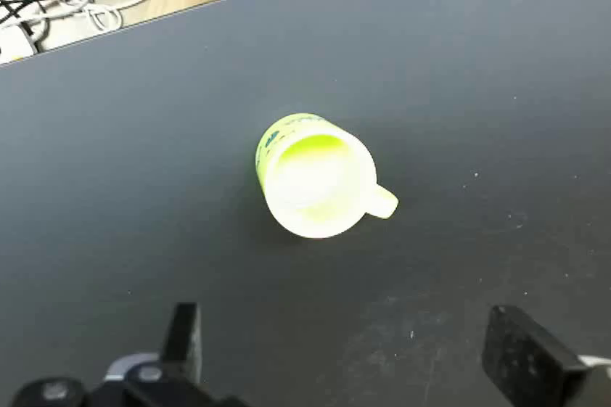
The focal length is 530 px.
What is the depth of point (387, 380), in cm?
60.4
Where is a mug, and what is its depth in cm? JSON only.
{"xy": [317, 178], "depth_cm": 46.5}
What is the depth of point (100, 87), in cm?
45.8
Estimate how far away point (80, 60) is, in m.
0.448
